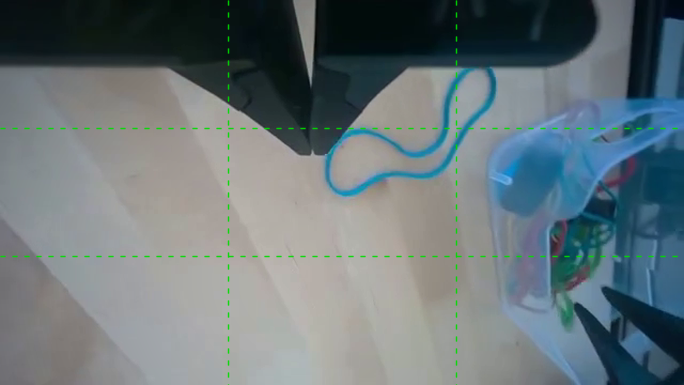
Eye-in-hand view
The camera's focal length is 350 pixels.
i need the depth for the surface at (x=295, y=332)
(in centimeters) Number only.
24
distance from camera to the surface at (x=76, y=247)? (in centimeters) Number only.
17
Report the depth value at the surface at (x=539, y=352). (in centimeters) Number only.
37
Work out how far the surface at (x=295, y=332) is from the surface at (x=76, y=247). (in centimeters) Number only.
14
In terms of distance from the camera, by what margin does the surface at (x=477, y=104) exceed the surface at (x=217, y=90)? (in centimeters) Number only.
17
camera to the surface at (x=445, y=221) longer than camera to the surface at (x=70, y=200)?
Yes.
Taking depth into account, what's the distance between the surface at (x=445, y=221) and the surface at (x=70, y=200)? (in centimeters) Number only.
23
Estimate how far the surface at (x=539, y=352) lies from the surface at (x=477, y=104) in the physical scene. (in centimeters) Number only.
30
